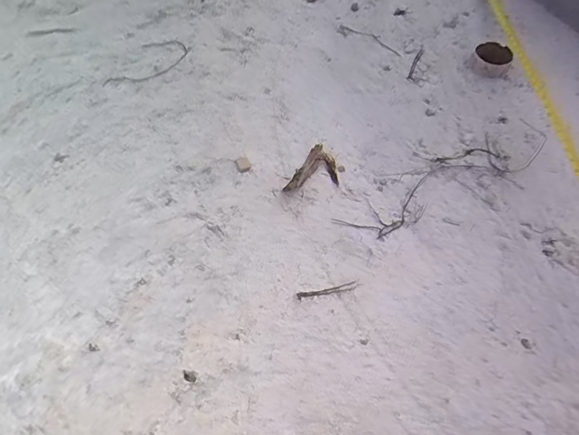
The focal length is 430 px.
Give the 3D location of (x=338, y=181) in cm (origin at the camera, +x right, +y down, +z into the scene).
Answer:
(9.6, -7.0, 85.2)

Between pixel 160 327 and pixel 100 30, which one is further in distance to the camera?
pixel 100 30

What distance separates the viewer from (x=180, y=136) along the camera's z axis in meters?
0.914

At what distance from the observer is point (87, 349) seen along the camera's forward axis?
25.44 inches

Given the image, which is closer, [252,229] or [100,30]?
[252,229]

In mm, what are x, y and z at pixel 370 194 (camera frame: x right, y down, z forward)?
(155, -43, 836)

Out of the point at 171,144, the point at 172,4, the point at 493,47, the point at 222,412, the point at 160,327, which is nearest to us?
the point at 222,412

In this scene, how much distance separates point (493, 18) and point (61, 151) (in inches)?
43.20

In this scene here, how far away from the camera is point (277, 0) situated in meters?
1.216

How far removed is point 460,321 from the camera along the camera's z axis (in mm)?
693

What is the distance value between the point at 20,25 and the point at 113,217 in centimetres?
71.7

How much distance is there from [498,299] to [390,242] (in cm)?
19.5

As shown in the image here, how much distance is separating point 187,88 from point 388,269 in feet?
2.012

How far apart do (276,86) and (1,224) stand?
619 millimetres

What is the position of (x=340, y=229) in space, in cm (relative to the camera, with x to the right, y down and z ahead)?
(9.3, 2.1, 79.2)

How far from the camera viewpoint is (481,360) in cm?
65.7

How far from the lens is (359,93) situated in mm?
1011

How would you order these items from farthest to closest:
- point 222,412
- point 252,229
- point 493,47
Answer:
point 493,47 → point 252,229 → point 222,412

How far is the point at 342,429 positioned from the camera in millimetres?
593

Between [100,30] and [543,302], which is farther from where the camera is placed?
[100,30]

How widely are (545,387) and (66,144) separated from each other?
96.0 centimetres

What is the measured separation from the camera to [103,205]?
2.643 feet

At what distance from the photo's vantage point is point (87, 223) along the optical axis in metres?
0.783
